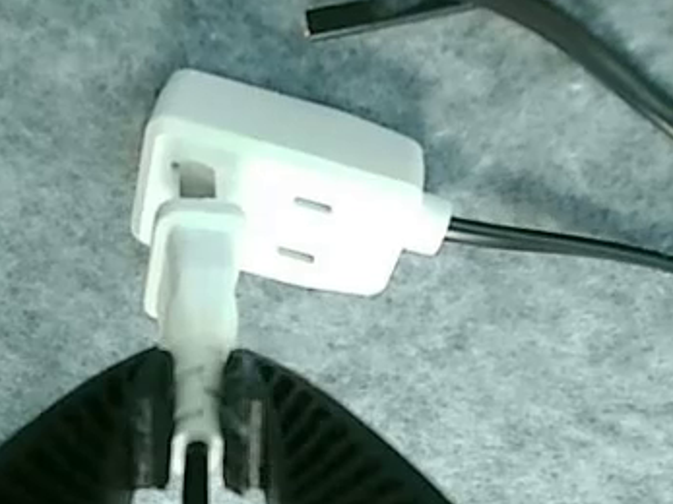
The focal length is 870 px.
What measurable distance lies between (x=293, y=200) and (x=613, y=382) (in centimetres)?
9.1

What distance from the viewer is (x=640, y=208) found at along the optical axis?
16.9 centimetres

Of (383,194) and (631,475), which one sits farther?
(631,475)

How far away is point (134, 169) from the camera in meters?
0.17

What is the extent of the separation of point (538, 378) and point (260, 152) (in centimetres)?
9.0

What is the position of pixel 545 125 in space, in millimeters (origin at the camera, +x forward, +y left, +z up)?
(159, -37, 23)

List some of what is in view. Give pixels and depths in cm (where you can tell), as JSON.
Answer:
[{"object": "white two-prong plug", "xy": [198, 272], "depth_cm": 13.1}, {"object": "white outlet block", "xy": [291, 175], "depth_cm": 14.6}, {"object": "black cable", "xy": [631, 260]}]

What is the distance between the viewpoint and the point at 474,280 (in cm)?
18.2

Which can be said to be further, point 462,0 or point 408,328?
point 408,328

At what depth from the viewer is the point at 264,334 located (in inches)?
7.70

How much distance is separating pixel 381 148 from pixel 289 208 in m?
0.02

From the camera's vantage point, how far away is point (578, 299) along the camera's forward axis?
0.601ft

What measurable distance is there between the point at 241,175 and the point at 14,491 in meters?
0.07

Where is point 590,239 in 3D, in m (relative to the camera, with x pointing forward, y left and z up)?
(0.172, -0.048, 0.003)

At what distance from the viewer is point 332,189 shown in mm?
147

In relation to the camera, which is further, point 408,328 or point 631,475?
point 631,475

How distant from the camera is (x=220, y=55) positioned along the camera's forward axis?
15.3 cm

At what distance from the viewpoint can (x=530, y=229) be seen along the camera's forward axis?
17.2 cm
